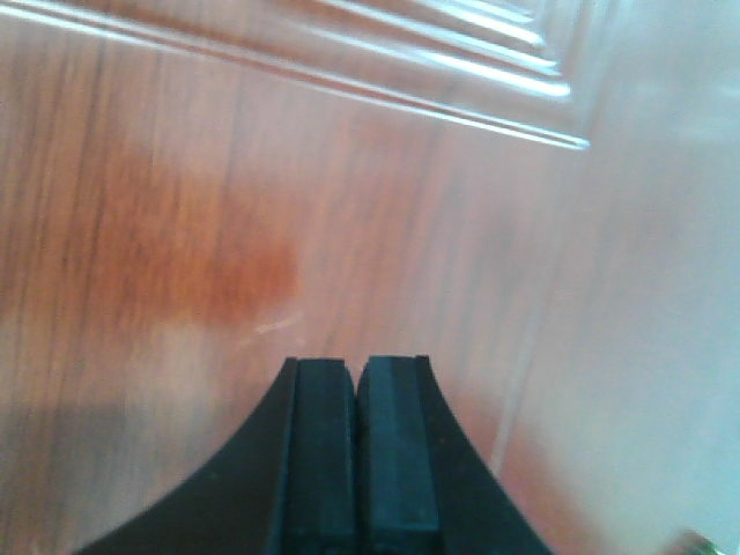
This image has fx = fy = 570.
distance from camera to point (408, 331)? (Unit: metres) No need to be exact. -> Roughly 0.18 metres.
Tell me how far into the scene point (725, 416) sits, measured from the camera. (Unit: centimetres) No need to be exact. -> I'd estimate 30 centimetres.
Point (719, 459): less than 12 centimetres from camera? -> No.
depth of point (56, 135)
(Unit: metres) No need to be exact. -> The camera is 0.12 metres from point (56, 135).
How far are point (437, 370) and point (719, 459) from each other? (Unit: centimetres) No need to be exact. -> Estimated: 21 centimetres.
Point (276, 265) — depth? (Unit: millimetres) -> It's about 147 millimetres away.
